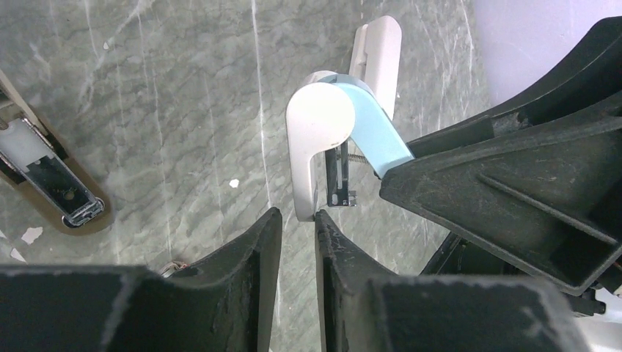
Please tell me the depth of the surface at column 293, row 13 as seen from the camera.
25.9 centimetres
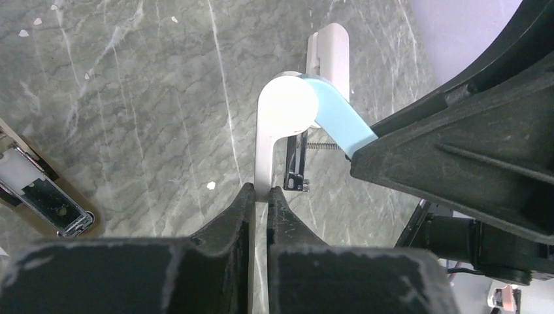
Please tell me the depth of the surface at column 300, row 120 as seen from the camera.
11.9 centimetres
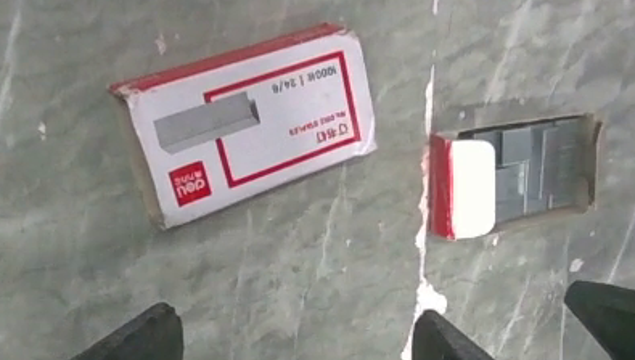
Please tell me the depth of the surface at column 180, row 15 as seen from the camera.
19.2 centimetres
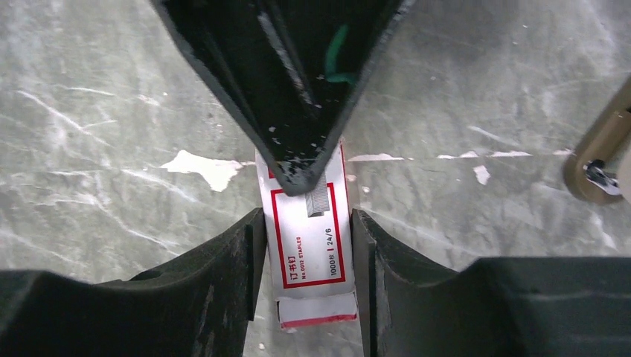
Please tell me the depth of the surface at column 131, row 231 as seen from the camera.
16.1 centimetres
